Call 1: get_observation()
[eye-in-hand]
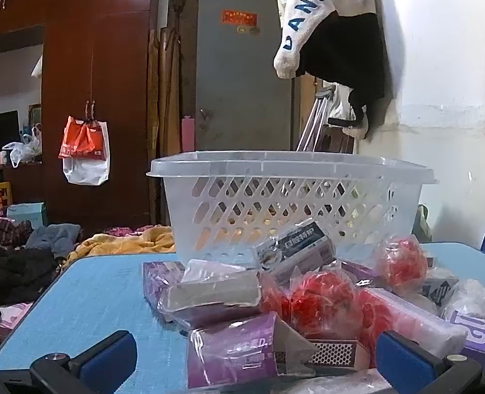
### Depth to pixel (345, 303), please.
From where the picture was taken, pixel (345, 303) is about 19.7 cm away.

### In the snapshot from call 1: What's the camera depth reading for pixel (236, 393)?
The camera sees pixel (236, 393) at a depth of 15.7 cm.

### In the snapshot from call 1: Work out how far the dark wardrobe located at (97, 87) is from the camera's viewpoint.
The camera sees the dark wardrobe located at (97, 87) at a depth of 228.7 cm.

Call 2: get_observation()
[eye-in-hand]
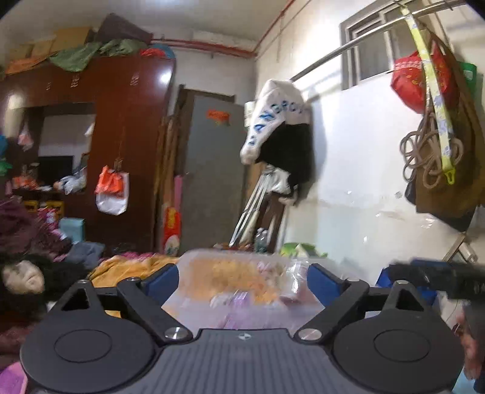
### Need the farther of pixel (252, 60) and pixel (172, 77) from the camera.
From the camera's viewpoint, the farther of pixel (252, 60) and pixel (172, 77) is pixel (252, 60).

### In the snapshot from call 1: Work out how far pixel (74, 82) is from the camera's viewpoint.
In camera coordinates, pixel (74, 82) has a depth of 225.6 cm.

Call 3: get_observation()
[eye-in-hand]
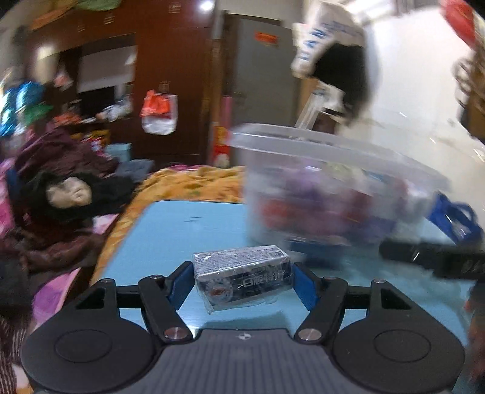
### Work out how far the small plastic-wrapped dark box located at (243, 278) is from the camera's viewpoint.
The camera is separated from the small plastic-wrapped dark box located at (243, 278) by 12.8 cm.

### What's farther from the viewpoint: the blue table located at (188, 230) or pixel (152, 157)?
Out of the blue table located at (188, 230) and pixel (152, 157), the one further from the camera is pixel (152, 157).

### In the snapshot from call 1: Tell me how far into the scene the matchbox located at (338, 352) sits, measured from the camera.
The range from the camera to the matchbox located at (338, 352) is 17.5 cm.

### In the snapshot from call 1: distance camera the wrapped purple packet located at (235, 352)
Measured from the camera, the wrapped purple packet located at (235, 352) is 15.9 cm away.

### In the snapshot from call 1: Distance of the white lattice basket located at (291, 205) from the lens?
Seen from the camera, the white lattice basket located at (291, 205) lies at a depth of 33.1 cm.

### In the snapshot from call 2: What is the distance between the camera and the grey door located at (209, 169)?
As far as I can tell, the grey door located at (209, 169) is 262.5 cm from the camera.

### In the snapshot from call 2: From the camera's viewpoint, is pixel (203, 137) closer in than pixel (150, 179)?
no

